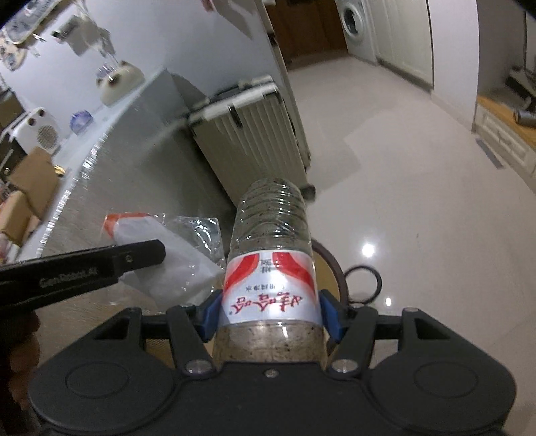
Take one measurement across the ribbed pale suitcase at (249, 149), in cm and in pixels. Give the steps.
True size ≈ 33.7 cm
Edges: (209, 164), (294, 134)
Size in the image = √((294 - 209)² + (164 - 134)²) = 90 px
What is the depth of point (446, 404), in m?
0.034
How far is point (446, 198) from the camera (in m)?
0.901
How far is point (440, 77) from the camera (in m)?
1.121
